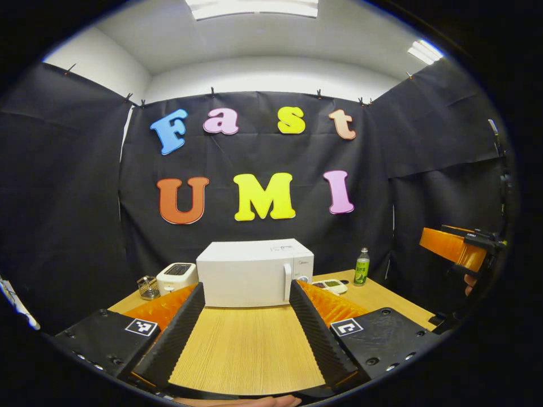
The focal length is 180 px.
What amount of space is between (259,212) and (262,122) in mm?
624

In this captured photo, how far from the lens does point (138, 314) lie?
2.42 inches

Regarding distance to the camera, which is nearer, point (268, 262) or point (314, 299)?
point (314, 299)

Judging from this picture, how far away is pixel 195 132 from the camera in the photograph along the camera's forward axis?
0.940 m

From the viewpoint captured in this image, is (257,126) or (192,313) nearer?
(192,313)

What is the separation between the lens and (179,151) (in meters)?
0.915

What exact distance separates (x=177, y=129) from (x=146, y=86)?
4.128 feet

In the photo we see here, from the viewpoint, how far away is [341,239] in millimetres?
1007

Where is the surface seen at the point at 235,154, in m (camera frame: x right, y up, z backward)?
(-0.200, 0.323, -0.982)

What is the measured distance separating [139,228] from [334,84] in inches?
74.64

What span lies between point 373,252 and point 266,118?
1.172 meters

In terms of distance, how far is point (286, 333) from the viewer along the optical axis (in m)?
0.407

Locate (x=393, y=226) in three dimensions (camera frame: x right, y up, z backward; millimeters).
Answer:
(837, -167, -1012)

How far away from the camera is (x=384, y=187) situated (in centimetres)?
102.2

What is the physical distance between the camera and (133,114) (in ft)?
2.730

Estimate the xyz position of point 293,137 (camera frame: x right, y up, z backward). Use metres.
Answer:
(0.143, 0.459, -1.043)

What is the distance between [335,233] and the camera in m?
1.008

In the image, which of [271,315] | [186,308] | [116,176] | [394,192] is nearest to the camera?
[186,308]

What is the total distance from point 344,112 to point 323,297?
137.7 cm

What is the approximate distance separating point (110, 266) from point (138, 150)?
827mm

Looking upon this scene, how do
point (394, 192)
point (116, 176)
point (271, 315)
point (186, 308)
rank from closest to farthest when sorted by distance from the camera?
point (186, 308) < point (271, 315) < point (116, 176) < point (394, 192)

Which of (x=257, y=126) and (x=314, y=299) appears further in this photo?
(x=257, y=126)

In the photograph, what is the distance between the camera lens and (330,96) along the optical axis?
1.103 metres
